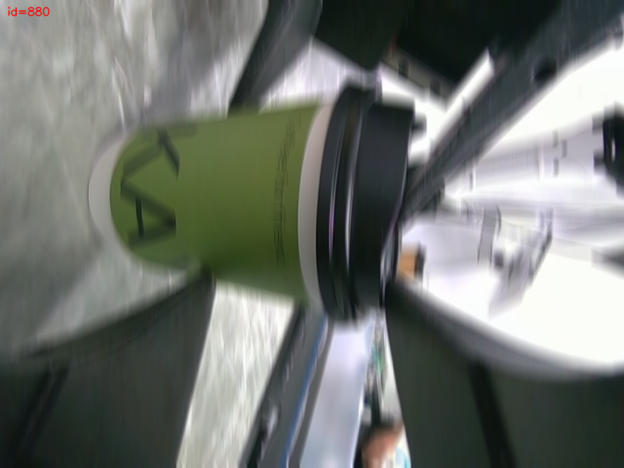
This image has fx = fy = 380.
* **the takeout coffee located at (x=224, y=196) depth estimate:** 124 mm
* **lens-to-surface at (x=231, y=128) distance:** 132 mm
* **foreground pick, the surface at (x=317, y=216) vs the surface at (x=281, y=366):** the surface at (x=317, y=216)
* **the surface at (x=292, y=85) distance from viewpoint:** 348 mm
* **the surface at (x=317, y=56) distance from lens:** 405 mm
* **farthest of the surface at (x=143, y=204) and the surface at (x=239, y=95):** the surface at (x=239, y=95)
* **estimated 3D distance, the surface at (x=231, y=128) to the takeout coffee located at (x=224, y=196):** 26 mm
